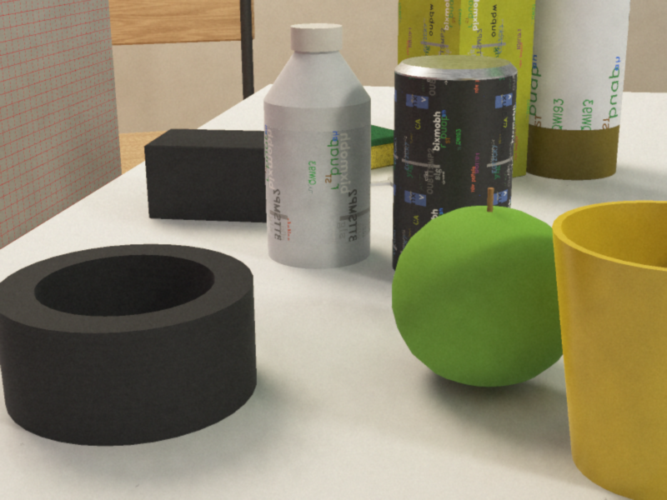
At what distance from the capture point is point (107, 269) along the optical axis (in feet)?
1.50

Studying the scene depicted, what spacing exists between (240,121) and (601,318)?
28.92 inches

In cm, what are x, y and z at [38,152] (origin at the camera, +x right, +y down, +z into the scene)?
(-33.1, -11.0, 111.2)

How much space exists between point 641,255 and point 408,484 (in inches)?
5.01

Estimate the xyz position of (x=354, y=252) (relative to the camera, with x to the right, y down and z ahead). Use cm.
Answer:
(1.3, 0.2, 58.9)

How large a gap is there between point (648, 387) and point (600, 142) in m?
0.47

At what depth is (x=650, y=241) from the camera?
0.38m

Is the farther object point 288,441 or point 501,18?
point 501,18

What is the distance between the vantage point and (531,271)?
396mm

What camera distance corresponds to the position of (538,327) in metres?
0.40

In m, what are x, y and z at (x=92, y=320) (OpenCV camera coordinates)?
(-0.093, 0.027, 0.384)

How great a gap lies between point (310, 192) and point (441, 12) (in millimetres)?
236

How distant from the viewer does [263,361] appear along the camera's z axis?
0.46 m

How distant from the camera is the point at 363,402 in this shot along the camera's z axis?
16.55 inches

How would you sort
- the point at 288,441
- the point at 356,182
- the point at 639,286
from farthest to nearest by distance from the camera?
the point at 356,182 → the point at 288,441 → the point at 639,286

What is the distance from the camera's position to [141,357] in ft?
1.24

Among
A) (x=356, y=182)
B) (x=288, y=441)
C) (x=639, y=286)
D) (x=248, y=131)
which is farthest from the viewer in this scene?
(x=248, y=131)

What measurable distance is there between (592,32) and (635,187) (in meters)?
0.12

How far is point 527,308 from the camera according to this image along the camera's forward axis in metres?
0.39

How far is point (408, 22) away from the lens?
0.77m

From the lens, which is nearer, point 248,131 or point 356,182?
point 356,182

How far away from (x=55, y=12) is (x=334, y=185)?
2.263ft
